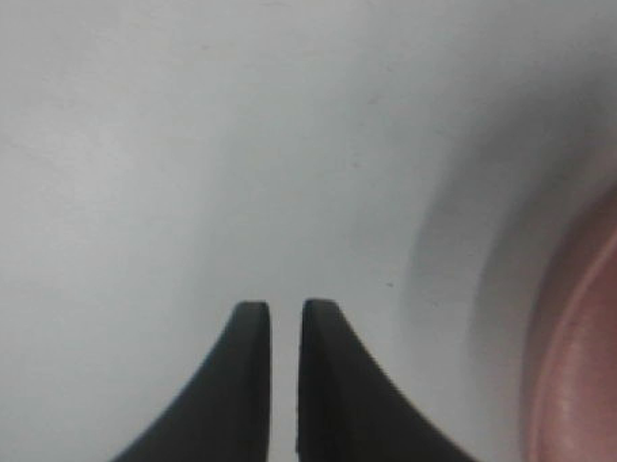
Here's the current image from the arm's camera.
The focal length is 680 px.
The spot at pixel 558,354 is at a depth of 9.4 inches.
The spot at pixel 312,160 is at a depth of 8.9 inches.
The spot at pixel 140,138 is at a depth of 8.7 inches.
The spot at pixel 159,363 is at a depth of 9.4 inches.
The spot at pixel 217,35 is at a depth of 8.5 inches.
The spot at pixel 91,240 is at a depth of 9.0 inches.
